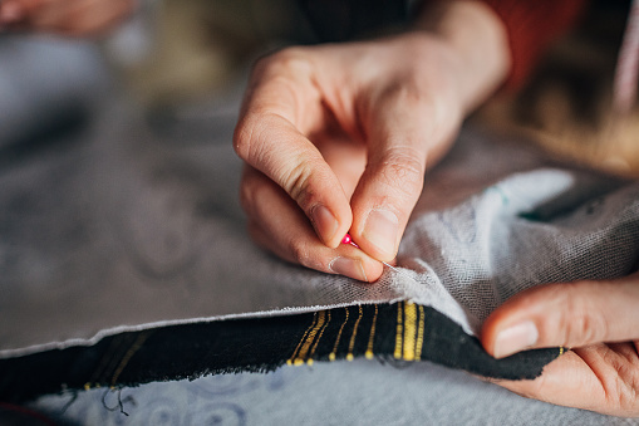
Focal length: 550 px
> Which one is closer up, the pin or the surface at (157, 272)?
the pin
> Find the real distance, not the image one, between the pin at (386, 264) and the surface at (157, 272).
11 cm
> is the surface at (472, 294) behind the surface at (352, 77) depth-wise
no
